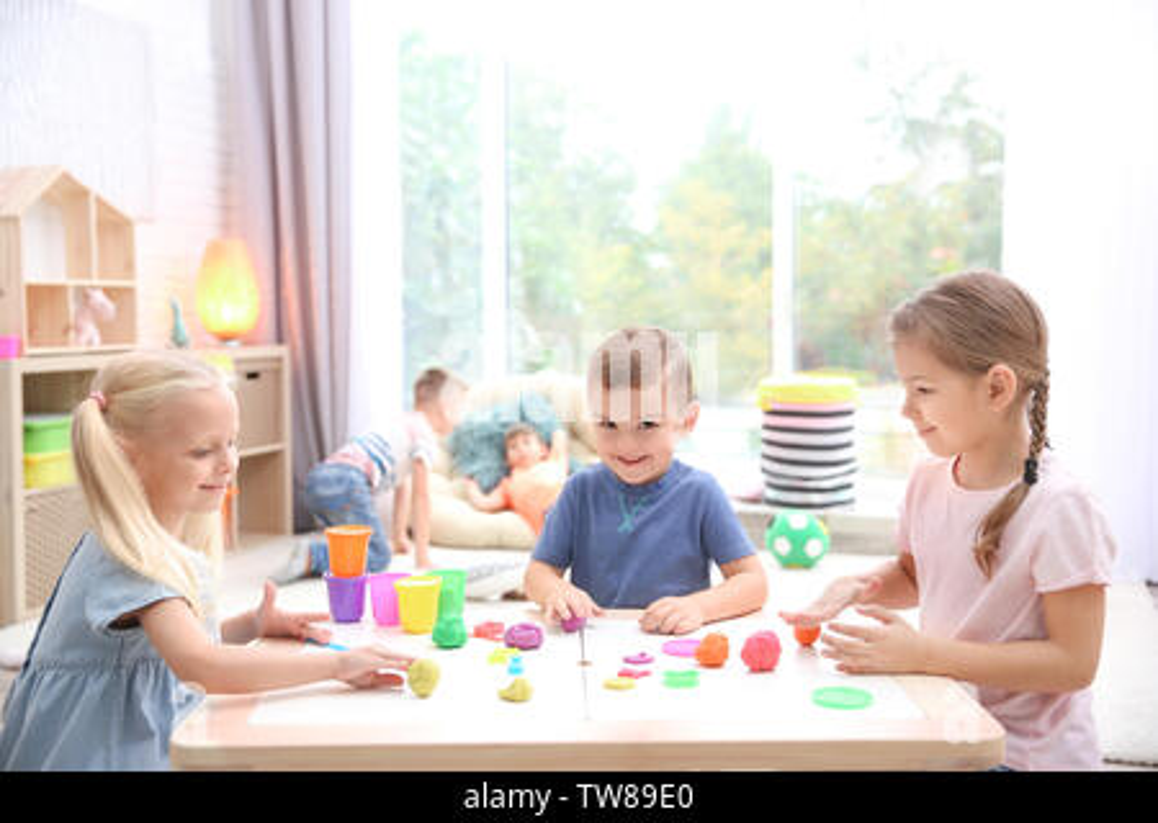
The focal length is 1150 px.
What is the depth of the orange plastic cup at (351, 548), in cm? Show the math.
Edge pixels: (348, 525), (348, 578)
True size ≈ 6.9 cm
Size in the image = 578 - 525 = 53 px
Depth = focal length · true size / size in the image = 1150 · 6.9 / 53 = 149.7 cm
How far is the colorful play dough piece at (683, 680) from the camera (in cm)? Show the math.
Edge pixels: (663, 679), (699, 679)
True size ≈ 3.8 cm
Size in the image = 699 - 663 = 36 px
Depth = focal length · true size / size in the image = 1150 · 3.8 / 36 = 121.4 cm
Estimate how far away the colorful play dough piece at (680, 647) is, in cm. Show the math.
Edge pixels: (661, 644), (698, 647)
True size ≈ 4.2 cm
Size in the image = √((698 - 661)² + (647 - 644)²) = 37 px
Depth = focal length · true size / size in the image = 1150 · 4.2 / 37 = 130.5 cm
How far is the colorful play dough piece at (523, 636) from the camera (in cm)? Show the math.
Edge pixels: (503, 637), (544, 637)
True size ≈ 4.7 cm
Size in the image = 544 - 503 = 41 px
Depth = focal length · true size / size in the image = 1150 · 4.7 / 41 = 131.8 cm
